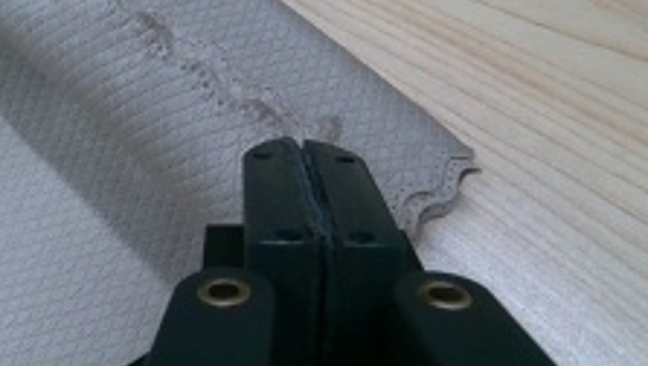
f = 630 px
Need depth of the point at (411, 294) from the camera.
7.3 centimeters
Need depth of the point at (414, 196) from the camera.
13.0 centimeters
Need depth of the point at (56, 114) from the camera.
16.1 centimeters
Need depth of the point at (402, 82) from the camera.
17.0 centimeters
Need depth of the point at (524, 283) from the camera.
14.9 centimeters
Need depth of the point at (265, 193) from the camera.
8.6 centimeters
